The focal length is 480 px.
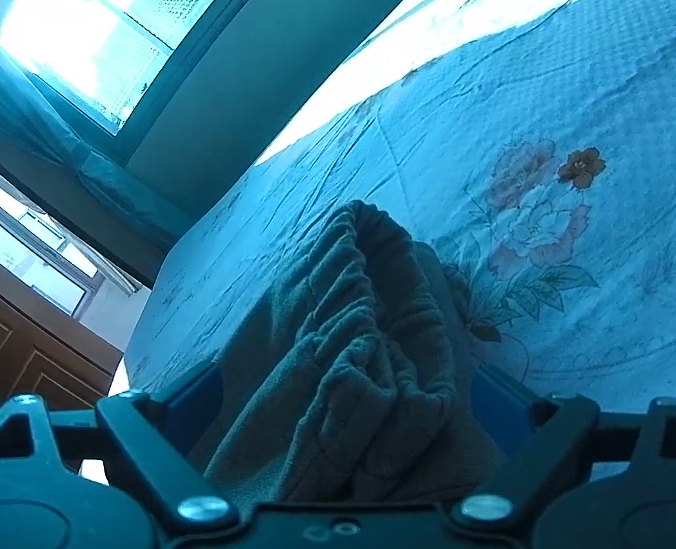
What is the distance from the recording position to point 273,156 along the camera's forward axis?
3.586 ft

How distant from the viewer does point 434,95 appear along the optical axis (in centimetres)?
49.0

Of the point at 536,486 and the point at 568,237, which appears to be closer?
the point at 536,486

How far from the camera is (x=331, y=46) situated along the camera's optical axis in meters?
1.604

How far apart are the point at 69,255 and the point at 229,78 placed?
3.019m

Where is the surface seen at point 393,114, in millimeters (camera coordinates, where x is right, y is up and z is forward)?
(67, 194, 560)

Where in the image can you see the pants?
(359,329)

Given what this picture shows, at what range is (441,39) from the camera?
1.968ft

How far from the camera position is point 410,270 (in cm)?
23.0

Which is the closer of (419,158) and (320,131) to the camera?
(419,158)

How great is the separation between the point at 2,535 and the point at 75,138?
6.677 feet

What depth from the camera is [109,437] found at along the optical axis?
0.077 meters

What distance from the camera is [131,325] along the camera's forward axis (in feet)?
13.075

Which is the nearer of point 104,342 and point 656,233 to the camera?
point 656,233

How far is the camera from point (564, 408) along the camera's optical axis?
0.280 ft

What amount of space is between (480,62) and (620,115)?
24.2 centimetres

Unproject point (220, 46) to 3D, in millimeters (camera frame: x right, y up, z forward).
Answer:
(-442, 846, 1616)

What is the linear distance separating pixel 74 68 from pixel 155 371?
1.763 meters
